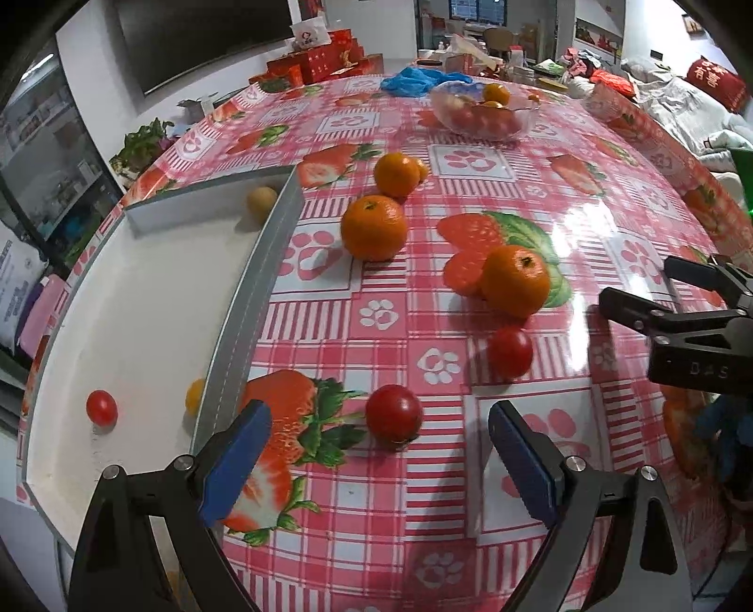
Q: If we keep only the pixel columns to the right of the red cherry tomato @ (394, 413)'s center, is the tan fruit @ (262, 199)'s center kept?
A: no
Q: Suppose the image were accidentally flipped left-to-right. On which side of centre would the tan fruit @ (262, 199) then be, left or right?
A: right
Q: Zoomed in at the top of this image and scrolling down, which of the red cherry tomato @ (394, 413) or the tan fruit @ (262, 199) comes into view first?
A: the tan fruit
Q: If a banner gradually covered the image from the top down, which of the tan fruit @ (262, 199) or the red cherry tomato @ (394, 413) would be hidden first?
A: the tan fruit
